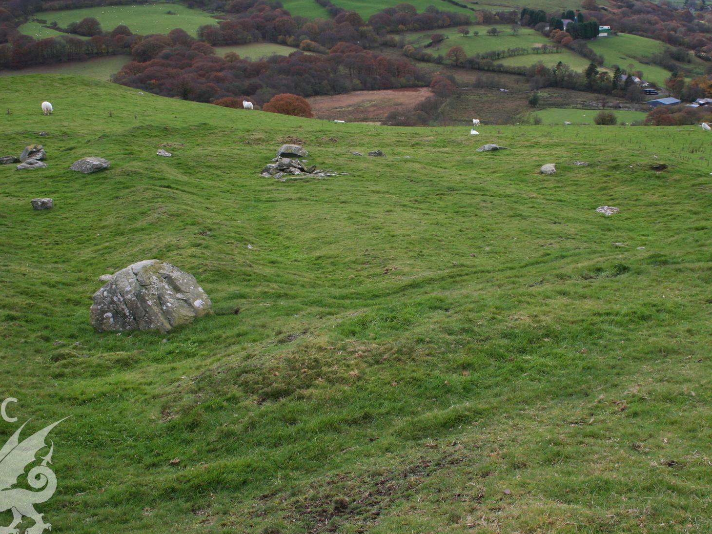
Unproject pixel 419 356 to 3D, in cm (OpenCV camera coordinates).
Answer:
(189, 262, 1600)

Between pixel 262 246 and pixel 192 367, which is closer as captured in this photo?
pixel 192 367

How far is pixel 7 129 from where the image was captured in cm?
4146

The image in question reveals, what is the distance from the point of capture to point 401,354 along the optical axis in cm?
1604

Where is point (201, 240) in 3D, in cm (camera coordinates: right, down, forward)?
(-694, -120, 2545)

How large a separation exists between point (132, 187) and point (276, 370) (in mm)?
20214

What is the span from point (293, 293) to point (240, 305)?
2.23 meters

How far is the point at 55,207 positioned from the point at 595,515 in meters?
29.9

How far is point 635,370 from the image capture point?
1459 centimetres

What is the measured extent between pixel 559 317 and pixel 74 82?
2099 inches

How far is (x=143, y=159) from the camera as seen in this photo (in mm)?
35962

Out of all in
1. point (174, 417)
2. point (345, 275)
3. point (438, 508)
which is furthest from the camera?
point (345, 275)

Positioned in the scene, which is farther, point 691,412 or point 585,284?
point 585,284

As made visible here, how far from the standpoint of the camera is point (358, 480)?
1167cm

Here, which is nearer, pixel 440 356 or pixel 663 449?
pixel 663 449

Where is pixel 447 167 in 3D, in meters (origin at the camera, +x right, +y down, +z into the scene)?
(6.61, -7.19, 39.25)

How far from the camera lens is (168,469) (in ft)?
41.9

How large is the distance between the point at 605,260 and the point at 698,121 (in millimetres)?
52004

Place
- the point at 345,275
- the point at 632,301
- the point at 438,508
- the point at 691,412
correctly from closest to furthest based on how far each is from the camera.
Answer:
1. the point at 438,508
2. the point at 691,412
3. the point at 632,301
4. the point at 345,275

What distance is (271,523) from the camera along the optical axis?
1056 centimetres

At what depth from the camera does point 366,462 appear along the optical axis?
12284 mm

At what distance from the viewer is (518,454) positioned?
11374mm

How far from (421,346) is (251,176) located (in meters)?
23.8
